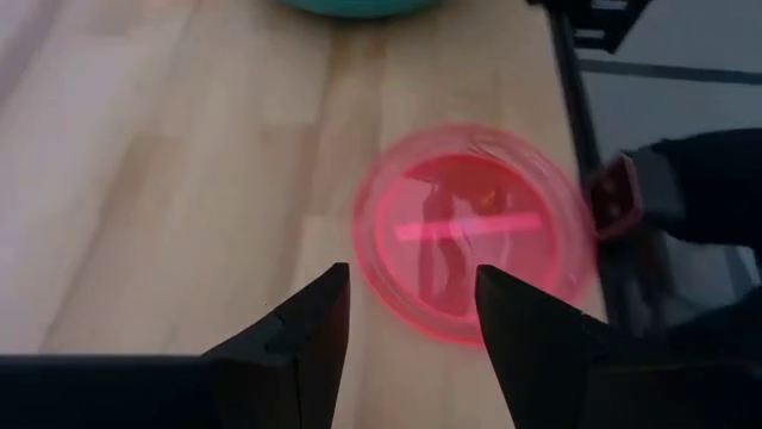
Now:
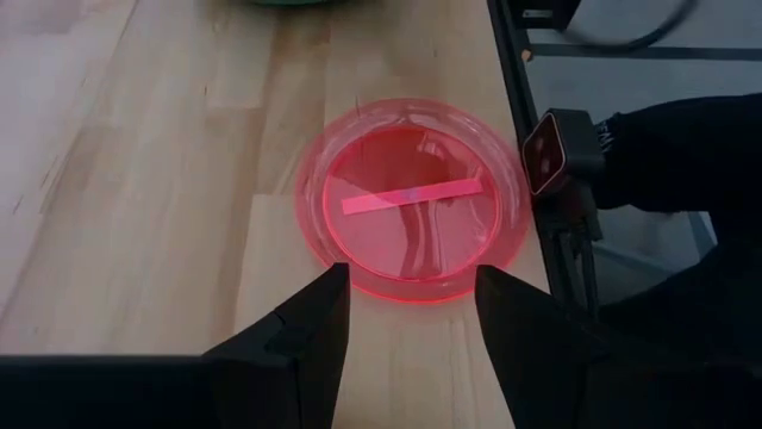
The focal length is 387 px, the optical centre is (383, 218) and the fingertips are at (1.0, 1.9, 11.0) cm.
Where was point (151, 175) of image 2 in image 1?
[204, 187]
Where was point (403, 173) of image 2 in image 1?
[460, 203]
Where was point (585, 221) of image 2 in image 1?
[658, 271]
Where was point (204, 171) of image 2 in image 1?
[257, 186]
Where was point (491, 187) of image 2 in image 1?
[551, 225]
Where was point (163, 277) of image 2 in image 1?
[213, 292]
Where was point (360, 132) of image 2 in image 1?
[417, 157]
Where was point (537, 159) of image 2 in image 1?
[605, 200]
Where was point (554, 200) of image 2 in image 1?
[621, 246]
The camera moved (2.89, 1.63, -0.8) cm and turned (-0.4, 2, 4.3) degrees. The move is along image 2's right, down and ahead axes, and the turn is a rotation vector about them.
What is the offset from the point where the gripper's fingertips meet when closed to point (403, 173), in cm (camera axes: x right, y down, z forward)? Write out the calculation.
In image 1: (460, 203)
Lens distortion: small
Corrected for the turn = (460, 203) rotated by (0.4, -2, -4.3) degrees = (445, 195)
Parallax in x = 445 - 403 = 42 px
Pixels from centre = 445 - 383 = 62 px
Depth = (focal length * move right - pixels from centre * move ahead) / parallax = (387 * 2.89 - 62 * (-0.8)) / 42 = (1118.43 - (-49.6)) / 42 = 1168.03 / 42 = 27.8 cm
Right of the camera = (x - centre x) * depth / focal length = (403 - 383) * 27.8 / 387 = 1.4 cm
Down from the camera = (y - centre y) * depth / focal length = (173 - 218) * 27.8 / 387 = -3.2 cm
Offset = (right, down, depth) - fingertips = (1.4, -3.2, 27.8) - (1.0, 1.9, 11.0) = (0.4, -5.1, 16.8) cm
Between the fingers? no
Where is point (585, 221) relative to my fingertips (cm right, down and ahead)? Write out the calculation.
In image 1: (658, 271)
Lens distortion: small
Corrected for the turn = (658, 271) rotated by (0.4, -2, -4.3) degrees = (641, 247)
Parallax in x = 641 - 585 = 56 px
Pixels from centre = 641 - 383 = 258 px
Depth = (focal length * move right - pixels from centre * move ahead) / parallax = (387 * 2.89 - 258 * (-0.8)) / 56 = (1118.43 - (-206.4)) / 56 = 1324.83 / 56 = 23.7 cm
Right of the camera = (x - centre x) * depth / focal length = (585 - 383) * 23.7 / 387 = 12.4 cm
Down from the camera = (y - centre y) * depth / focal length = (221 - 218) * 23.7 / 387 = 0.2 cm
Offset = (right, down, depth) - fingertips = (12.4, 0.2, 23.7) - (1.0, 1.9, 11.0) = (11.4, -1.7, 12.7) cm
Between the fingers? no
